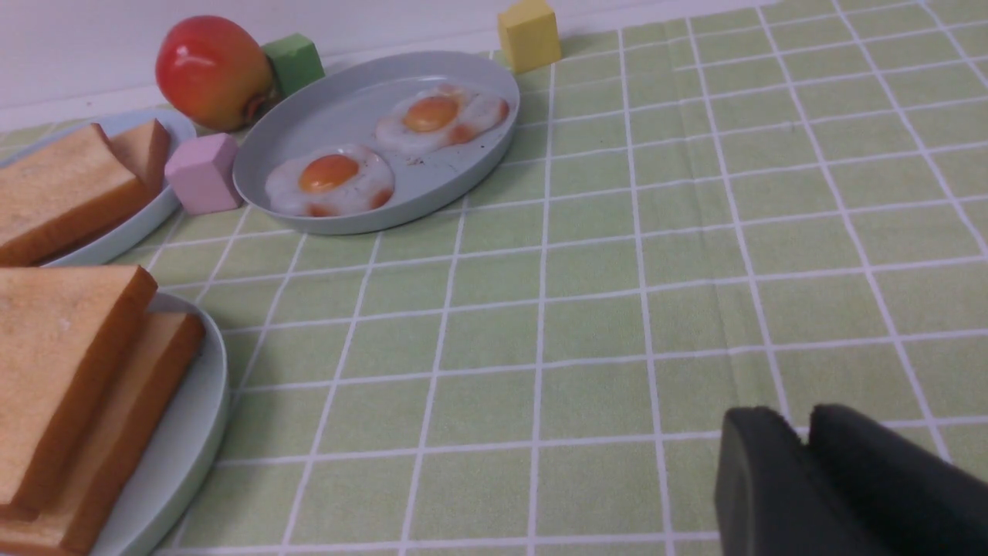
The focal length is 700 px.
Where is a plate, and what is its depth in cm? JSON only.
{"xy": [327, 116], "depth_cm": 50.0}
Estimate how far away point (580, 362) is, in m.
0.302
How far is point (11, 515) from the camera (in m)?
0.265
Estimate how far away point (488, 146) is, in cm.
43.3
